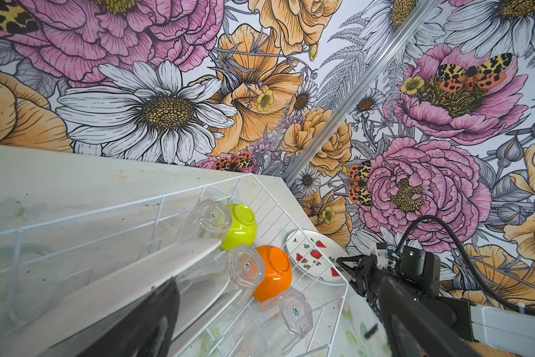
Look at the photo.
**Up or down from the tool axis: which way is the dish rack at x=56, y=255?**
down

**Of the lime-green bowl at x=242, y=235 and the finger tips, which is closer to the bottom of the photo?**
the finger tips

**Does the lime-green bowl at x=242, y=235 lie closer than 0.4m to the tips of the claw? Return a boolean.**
true

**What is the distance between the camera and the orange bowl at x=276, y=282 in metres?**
0.380m

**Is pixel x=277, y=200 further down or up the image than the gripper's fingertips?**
up

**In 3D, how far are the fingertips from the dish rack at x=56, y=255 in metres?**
0.363m

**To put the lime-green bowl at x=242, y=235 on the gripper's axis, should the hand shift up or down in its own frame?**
down

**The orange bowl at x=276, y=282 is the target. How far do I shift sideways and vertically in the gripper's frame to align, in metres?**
0.004m to the left, 0.249m down

